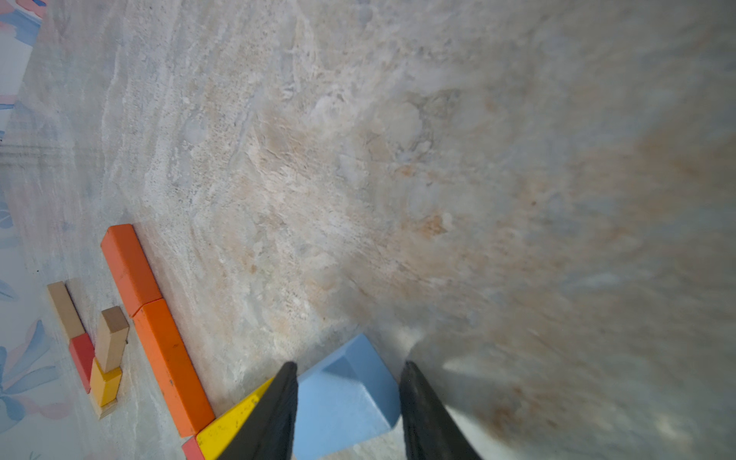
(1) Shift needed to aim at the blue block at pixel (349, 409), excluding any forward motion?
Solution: left by 0.1 cm, then down by 0.9 cm
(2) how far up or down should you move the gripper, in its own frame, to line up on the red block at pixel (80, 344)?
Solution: down by 16.3 cm
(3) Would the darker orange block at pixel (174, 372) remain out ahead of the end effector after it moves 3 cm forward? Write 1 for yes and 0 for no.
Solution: 1
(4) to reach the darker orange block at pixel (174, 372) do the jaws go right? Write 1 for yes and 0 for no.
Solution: 0
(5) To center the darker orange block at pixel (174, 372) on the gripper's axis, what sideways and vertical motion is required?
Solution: left by 12.2 cm, then down by 7.3 cm
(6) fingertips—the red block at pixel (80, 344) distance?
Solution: 39.4 cm
